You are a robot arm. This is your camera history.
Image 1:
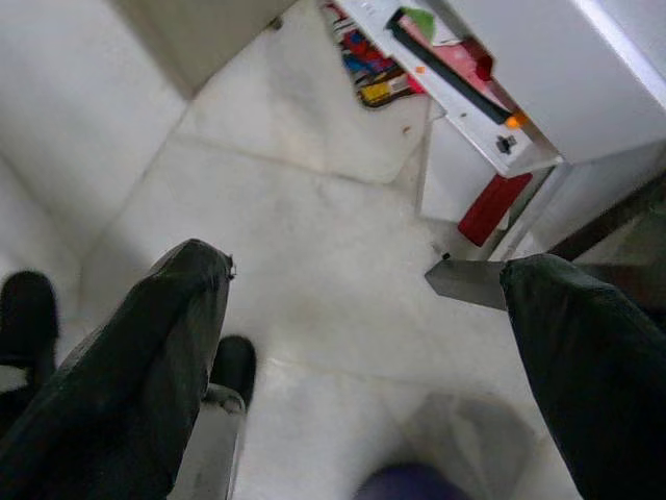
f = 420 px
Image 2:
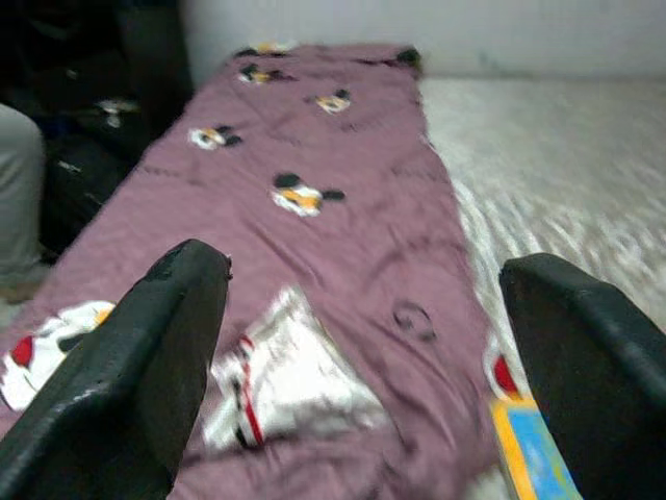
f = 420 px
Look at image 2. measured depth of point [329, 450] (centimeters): 36
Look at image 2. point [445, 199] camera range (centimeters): 74
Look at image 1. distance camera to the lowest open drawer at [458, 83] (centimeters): 59
